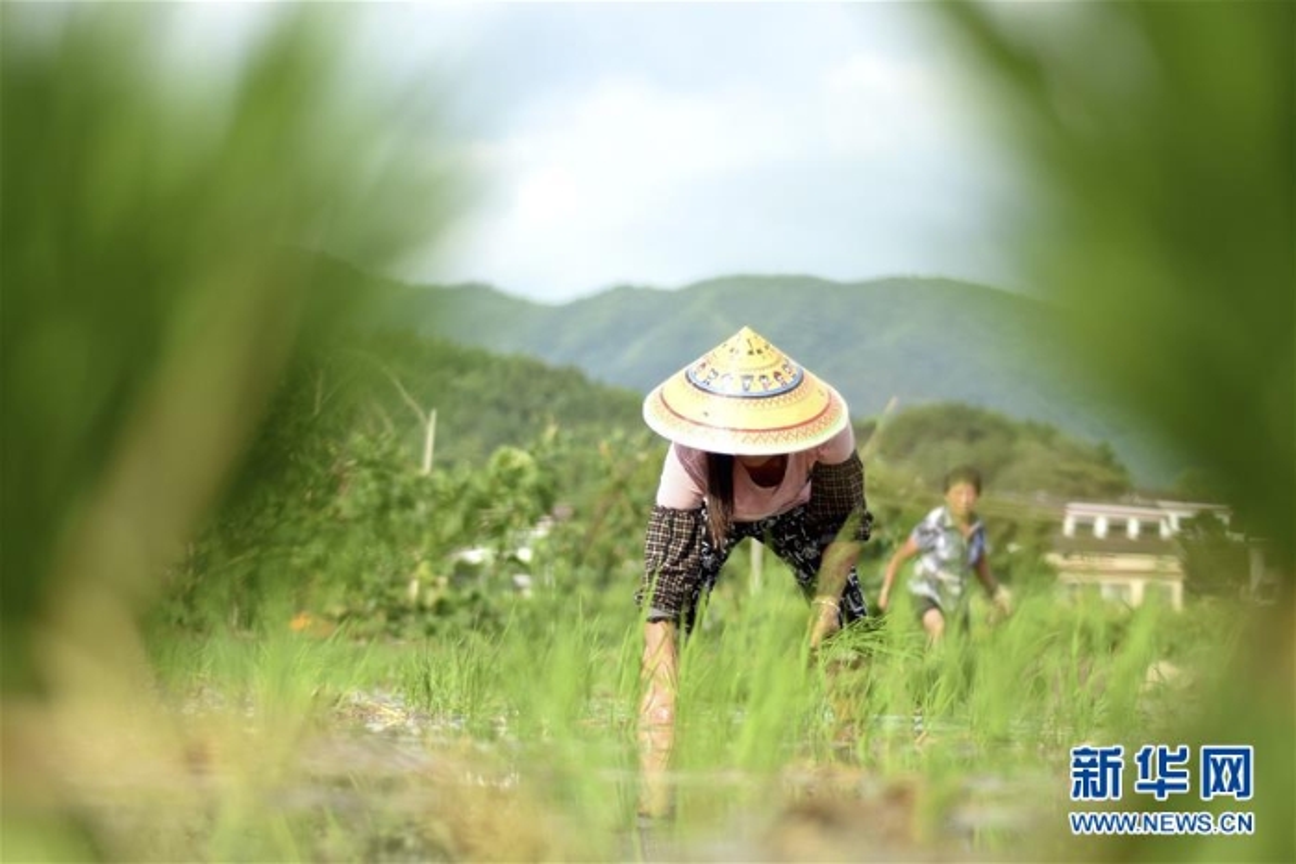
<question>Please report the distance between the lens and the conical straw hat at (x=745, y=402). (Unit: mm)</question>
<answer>around 4694 mm</answer>
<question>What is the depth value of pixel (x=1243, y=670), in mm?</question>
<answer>around 3005 mm</answer>
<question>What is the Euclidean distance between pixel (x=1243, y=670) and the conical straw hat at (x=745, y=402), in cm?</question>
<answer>around 181.8 cm</answer>
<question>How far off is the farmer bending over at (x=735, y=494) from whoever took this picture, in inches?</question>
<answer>around 196.7 in</answer>
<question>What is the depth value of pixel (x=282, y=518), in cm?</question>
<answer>around 358.0 cm</answer>
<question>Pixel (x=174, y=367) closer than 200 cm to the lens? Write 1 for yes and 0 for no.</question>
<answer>0</answer>
